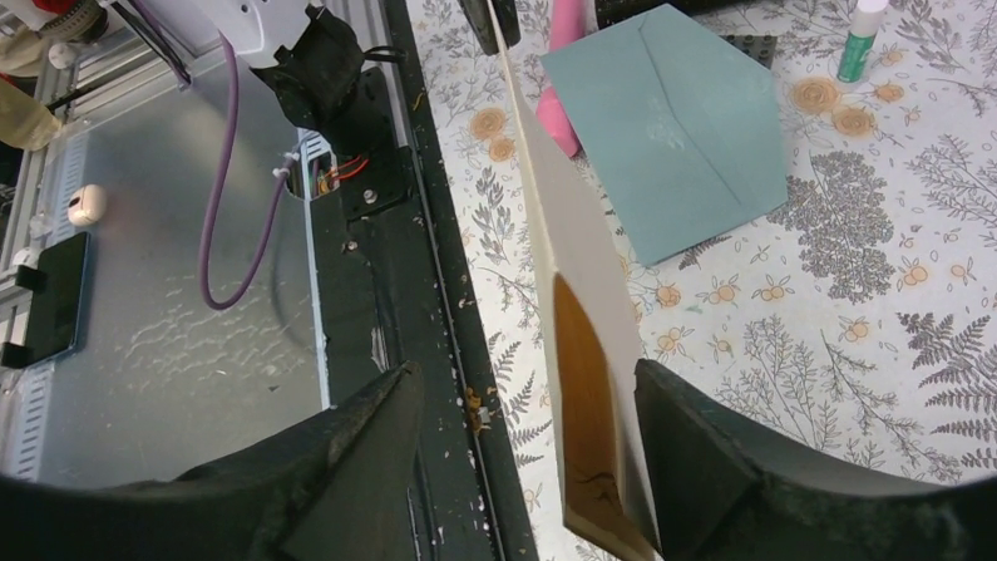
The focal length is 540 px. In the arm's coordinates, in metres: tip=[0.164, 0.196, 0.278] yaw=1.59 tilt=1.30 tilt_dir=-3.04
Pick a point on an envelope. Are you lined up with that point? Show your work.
Envelope: pixel (667, 98)
Going straight down, the gripper lands at: (639, 479)
Error right in the picture ~ 0.053 m
Error up in the picture ~ 0.311 m
Picture right, in the arm's axes = (cos(yaw), sin(yaw)) = (cos(1.59), sin(1.59)) = (-0.019, 1.000)
Picture up, in the arm's axes = (-sin(yaw), cos(yaw)) = (-1.000, -0.019)
Move = error right * picture right + error up * picture up = 0.053 * (-0.019, 1.000) + 0.311 * (-1.000, -0.019) = (-0.312, 0.047) m
Goal = tip + move = (0.164, 0.196) + (-0.312, 0.047) = (-0.148, 0.243) m
Length of the move = sqrt((-0.312)**2 + 0.047**2) = 0.316 m
Lined up (within 0.02 m)? 0.316 >= 0.02, so no
